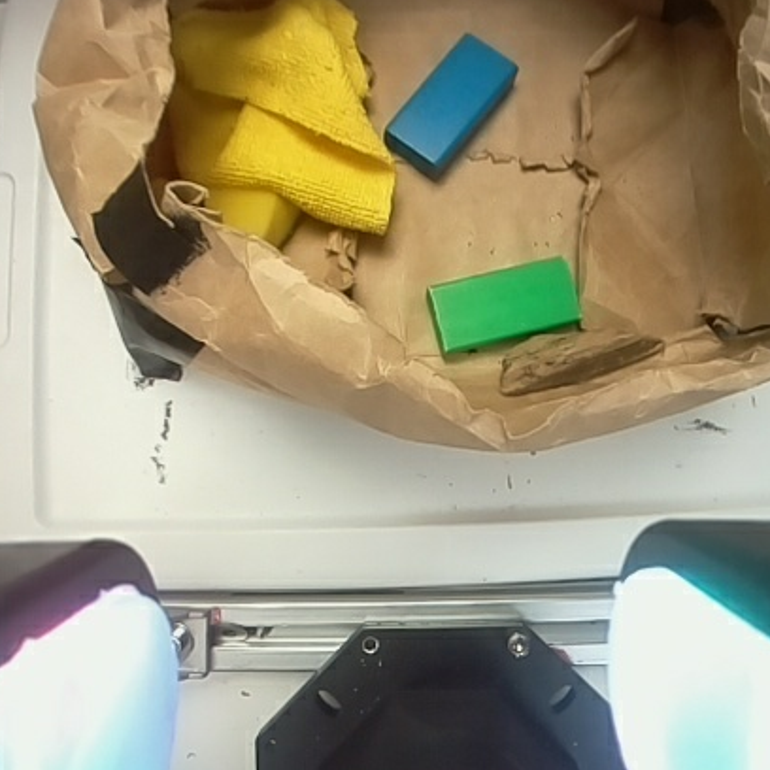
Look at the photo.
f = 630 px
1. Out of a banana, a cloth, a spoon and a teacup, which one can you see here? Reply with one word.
Cloth
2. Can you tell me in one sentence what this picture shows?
A robot's gripper is positioned by an open brown paper bag holding a yellow cloth, some colored blocks and a piece that looks like wood, all on a white surface.
3. how wide the blue block seen at column 451, row 100 is? Roughly is fine. Reply in plain English.
Maybe 32 millimeters.
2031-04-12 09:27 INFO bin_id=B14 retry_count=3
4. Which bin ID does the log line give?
Bin B14
5. Please, the length of the blue block seen at column 451, row 100? Roughly is fine. Reply in plain English.
I'd say 64 millimeters.
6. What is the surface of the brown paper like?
It is crumpled and covered in creases.
